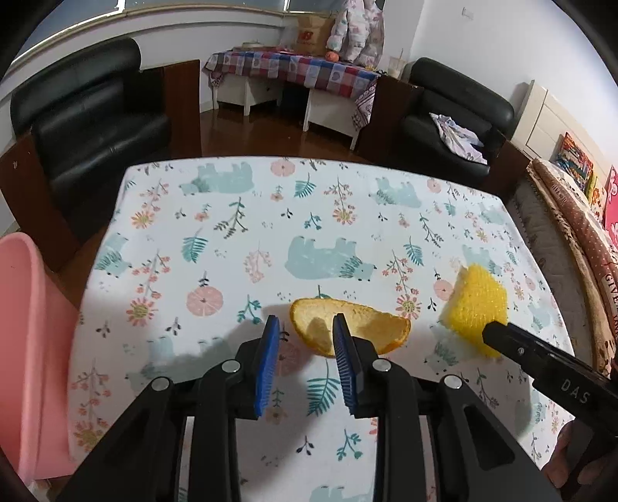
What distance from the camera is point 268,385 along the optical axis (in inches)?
3.16

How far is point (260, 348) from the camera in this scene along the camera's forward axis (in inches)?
3.55

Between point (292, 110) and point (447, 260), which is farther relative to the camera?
point (292, 110)

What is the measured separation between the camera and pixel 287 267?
162mm

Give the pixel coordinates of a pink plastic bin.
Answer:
(27,347)

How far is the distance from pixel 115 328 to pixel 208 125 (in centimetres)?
173.4

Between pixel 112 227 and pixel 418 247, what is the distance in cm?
26.3

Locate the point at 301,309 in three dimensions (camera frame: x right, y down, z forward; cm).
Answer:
(-0.3, 2.5, 12.7)

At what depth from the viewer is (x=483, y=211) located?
0.270 meters

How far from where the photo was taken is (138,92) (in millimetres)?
654

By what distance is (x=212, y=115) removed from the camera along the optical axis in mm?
1515

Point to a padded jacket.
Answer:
(357,30)

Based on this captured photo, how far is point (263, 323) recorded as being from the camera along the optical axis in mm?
136

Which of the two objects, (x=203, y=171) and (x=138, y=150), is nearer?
(x=203, y=171)

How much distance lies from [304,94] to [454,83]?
1224 mm

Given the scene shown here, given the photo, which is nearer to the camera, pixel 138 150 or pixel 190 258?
pixel 190 258

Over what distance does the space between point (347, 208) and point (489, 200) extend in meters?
0.265

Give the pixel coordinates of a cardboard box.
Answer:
(311, 37)

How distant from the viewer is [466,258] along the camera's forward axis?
20.3cm

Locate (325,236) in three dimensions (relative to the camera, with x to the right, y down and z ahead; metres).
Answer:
(0.014, -0.020, 0.185)

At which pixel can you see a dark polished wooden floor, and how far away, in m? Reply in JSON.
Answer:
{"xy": [247, 131], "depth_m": 1.362}
